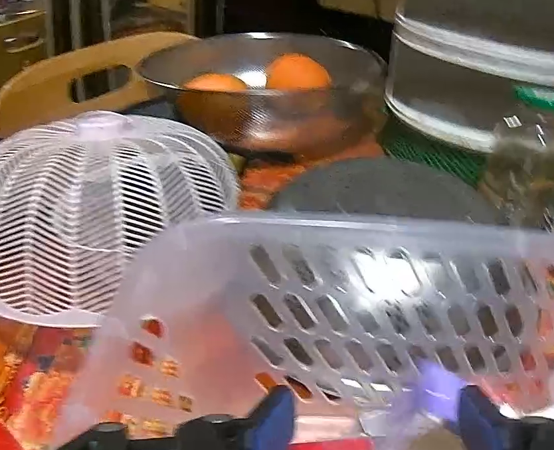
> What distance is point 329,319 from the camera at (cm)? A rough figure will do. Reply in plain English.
By my estimate, point 329,319 is 25 cm from the camera.
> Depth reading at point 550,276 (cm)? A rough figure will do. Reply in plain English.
The photo places point 550,276 at a depth of 22 cm.
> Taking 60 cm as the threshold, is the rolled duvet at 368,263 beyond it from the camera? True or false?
No rolled duvet in view, so I can't say.
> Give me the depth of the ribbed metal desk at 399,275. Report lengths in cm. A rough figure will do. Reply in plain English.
I can't find the ribbed metal desk in this picture.
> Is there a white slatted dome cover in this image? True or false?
True
